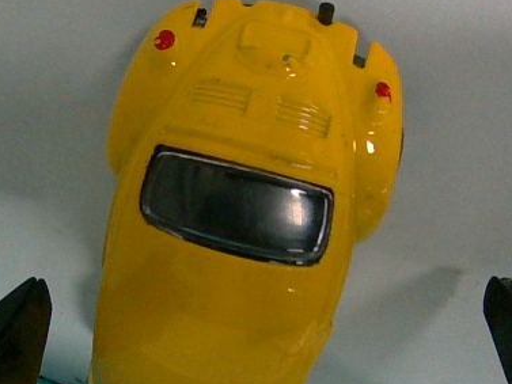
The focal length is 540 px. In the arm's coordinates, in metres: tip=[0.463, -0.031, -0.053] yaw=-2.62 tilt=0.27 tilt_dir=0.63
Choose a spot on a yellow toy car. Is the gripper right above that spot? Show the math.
Yellow toy car: at (231, 243)
Where the gripper would land: (257, 281)
Gap right in the picture ≈ -0.002 m
Gap up in the picture ≈ 0.023 m
Picture right, in the arm's axes = (cos(yaw), sin(yaw)) = (cos(-2.62), sin(-2.62)) = (-0.867, -0.498)
Picture up, in the arm's axes = (-sin(yaw), cos(yaw)) = (0.498, -0.867)
Move = gap right × picture right + gap up × picture up = -0.002 × (-0.867, -0.498) + 0.023 × (0.498, -0.867) = (0.013, -0.019) m
Goal = tip + move = (0.463, -0.031) + (0.013, -0.019) = (0.476, -0.050) m
Distance to move = √(0.013² + (-0.019)²) = 0.023 m
Lined up (within 0.02 m)? 0.023 ≥ 0.02, so no
